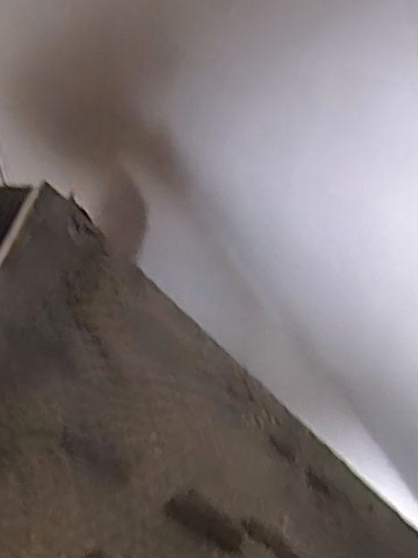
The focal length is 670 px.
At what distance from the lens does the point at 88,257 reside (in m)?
0.386

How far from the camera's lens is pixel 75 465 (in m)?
0.335

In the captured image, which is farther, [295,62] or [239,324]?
[239,324]

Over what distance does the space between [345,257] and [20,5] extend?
0.914ft

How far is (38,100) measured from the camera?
19.76 inches

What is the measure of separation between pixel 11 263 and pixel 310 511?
293 mm

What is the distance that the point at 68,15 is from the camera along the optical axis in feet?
1.431

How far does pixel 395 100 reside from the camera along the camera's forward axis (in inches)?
15.06

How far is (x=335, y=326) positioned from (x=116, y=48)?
0.260 m

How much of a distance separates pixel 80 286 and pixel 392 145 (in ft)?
0.657

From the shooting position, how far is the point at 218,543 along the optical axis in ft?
1.310

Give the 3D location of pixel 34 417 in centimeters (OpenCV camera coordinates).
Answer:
(-8.7, 6.9, 32.5)

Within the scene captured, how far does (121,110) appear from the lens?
1.549 ft

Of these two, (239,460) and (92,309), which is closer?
(92,309)

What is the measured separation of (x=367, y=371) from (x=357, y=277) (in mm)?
94

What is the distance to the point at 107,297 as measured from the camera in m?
0.392

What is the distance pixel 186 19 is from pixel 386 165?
0.490 feet

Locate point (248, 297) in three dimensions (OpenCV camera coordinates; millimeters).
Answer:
(32, 16, 546)

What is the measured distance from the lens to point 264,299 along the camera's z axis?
1.773ft

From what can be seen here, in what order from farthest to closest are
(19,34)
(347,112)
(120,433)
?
(19,34) → (347,112) → (120,433)

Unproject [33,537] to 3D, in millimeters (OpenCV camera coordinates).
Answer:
(-82, 122, 302)

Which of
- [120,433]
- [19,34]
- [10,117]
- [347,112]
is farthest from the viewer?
[10,117]

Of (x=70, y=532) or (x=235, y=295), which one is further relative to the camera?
(x=235, y=295)
